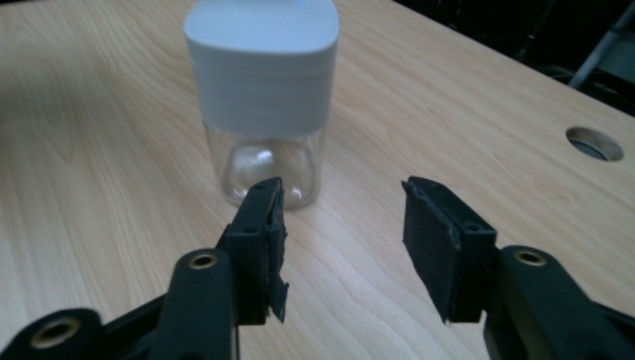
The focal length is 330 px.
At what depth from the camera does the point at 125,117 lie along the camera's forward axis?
0.279 meters

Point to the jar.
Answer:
[262,167]

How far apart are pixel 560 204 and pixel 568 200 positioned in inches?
0.40

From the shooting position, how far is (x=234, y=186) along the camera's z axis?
0.754 ft

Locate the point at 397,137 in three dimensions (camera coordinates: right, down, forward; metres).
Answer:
(0.072, -0.038, 0.291)

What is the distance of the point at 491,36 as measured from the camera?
181.8 centimetres

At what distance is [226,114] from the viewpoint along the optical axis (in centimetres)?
16.4

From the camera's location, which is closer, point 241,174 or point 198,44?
point 198,44

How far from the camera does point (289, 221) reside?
0.222m

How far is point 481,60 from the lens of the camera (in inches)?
15.82

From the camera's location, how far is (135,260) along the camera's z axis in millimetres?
194

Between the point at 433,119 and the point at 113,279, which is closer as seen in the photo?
the point at 113,279

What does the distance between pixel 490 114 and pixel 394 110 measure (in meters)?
0.100

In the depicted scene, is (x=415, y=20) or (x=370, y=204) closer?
(x=370, y=204)

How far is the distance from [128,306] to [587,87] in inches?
82.46

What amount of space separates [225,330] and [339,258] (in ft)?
0.519

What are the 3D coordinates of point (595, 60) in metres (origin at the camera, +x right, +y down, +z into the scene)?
(1.095, -0.467, 1.272)

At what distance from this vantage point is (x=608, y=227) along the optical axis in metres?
0.240
